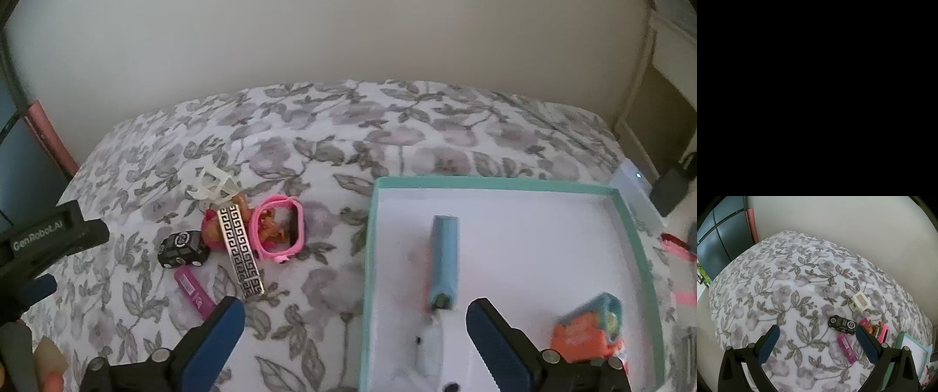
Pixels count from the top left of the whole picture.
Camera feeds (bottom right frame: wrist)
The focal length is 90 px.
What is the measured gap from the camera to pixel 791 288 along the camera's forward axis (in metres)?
0.266

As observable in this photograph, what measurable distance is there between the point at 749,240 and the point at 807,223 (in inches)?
40.52

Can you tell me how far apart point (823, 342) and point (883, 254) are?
45.5 cm

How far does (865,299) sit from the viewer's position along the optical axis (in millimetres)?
229

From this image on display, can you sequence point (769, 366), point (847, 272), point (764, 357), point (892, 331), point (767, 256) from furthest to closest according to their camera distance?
point (767, 256) → point (847, 272) → point (892, 331) → point (769, 366) → point (764, 357)

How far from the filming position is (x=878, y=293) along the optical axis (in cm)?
27.3

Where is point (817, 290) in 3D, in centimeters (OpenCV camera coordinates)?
(0.2, -2.5, 26.1)

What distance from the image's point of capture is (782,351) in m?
0.181

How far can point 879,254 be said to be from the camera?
335mm

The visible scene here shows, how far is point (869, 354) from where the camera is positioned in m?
0.068

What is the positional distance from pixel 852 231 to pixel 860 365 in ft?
1.759

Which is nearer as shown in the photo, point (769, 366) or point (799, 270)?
point (769, 366)

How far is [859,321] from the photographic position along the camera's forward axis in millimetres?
228

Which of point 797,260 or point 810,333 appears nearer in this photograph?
point 810,333

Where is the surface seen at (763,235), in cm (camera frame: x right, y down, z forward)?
(-70.8, -85.0, 84.9)

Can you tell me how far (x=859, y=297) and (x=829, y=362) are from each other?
184mm

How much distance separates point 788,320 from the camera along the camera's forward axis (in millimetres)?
221
